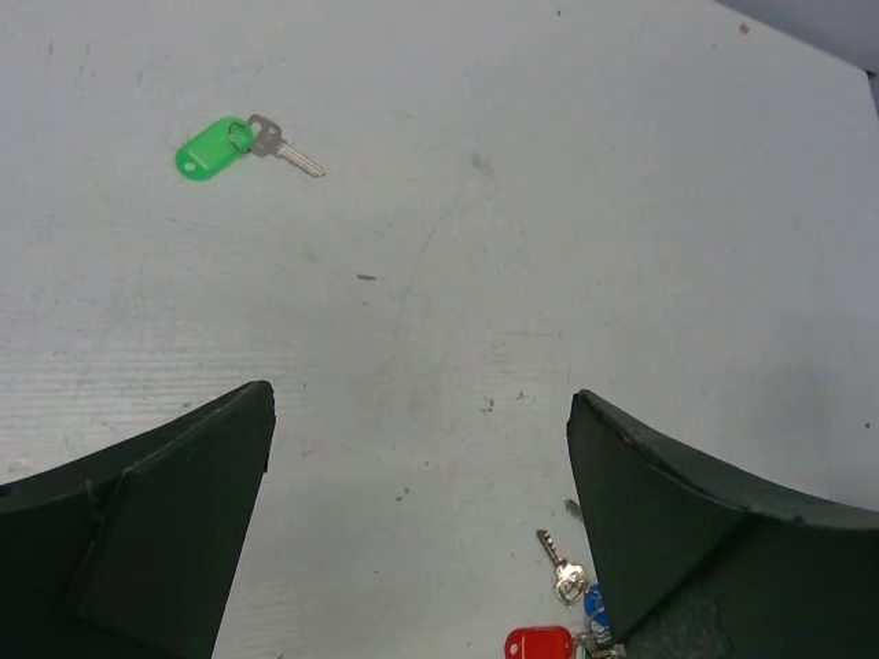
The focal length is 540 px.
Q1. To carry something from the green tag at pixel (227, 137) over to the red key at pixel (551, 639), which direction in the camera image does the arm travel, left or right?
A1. right

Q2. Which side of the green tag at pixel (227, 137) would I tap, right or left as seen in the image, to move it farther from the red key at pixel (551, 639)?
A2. right

